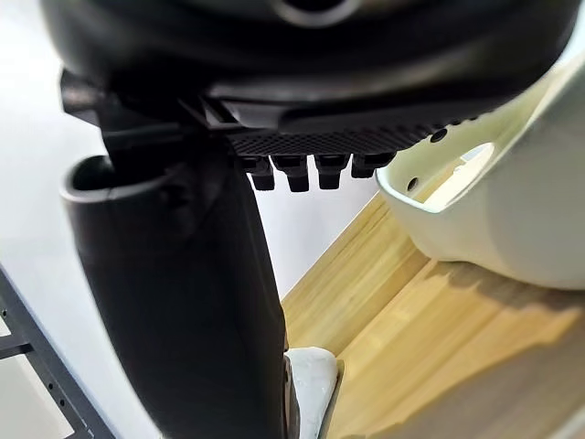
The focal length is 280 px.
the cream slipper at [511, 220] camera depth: 9.0 cm
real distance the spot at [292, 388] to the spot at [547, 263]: 9.3 cm
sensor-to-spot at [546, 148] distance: 6.9 cm
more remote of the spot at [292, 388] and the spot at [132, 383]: The spot at [292, 388]
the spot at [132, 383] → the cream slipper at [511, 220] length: 11.5 cm
